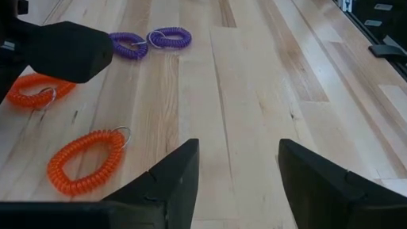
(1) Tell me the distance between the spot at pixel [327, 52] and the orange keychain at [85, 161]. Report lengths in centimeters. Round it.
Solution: 36
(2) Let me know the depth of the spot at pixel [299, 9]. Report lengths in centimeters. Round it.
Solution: 48
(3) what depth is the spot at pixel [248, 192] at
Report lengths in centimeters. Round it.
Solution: 21
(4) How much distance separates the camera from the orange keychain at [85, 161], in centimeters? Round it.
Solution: 22
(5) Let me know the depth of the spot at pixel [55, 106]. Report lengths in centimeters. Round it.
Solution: 25
